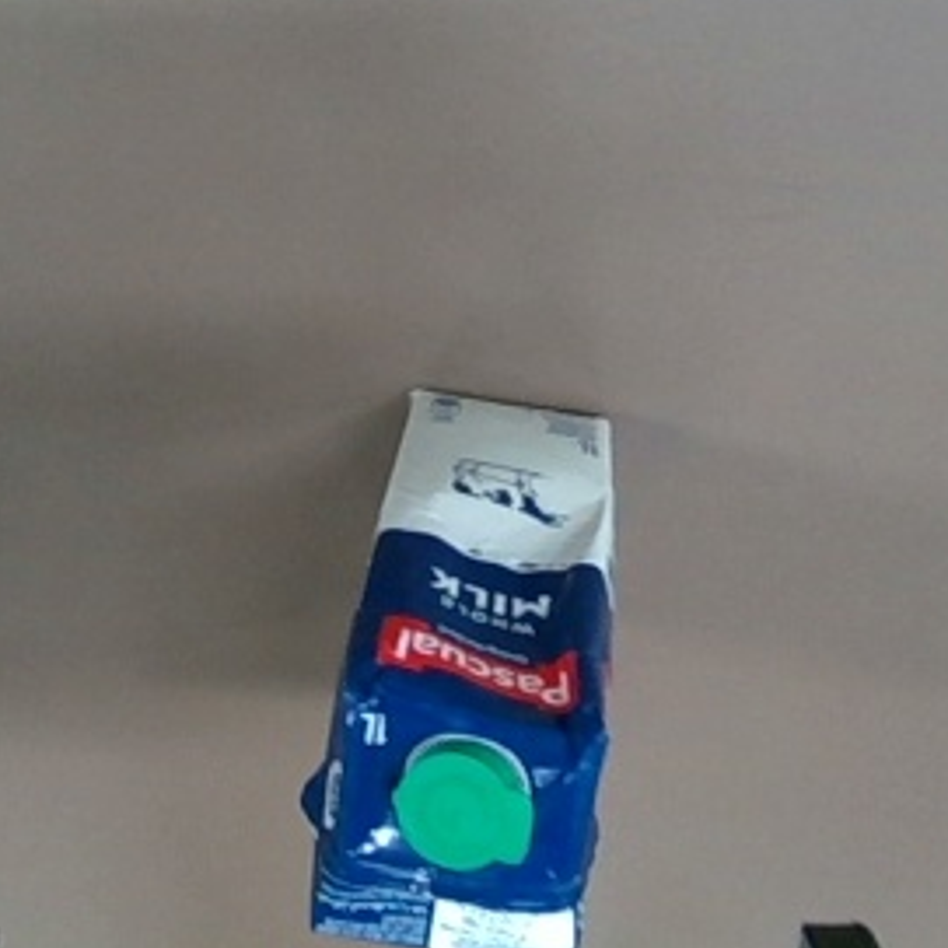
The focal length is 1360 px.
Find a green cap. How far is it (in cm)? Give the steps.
Position in the image: (463, 802)
Endpoints: (393, 804), (529, 804)
Apparent span = 529 - 393 = 136 px
Physical span ≈ 3.4 cm
Distance from the camera = focal length · physical span / apparent span = 1360 · 3.4 / 136 = 34.0 cm
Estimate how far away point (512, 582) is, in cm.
40.6
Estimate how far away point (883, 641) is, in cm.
54.7
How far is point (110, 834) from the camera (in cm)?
59.5
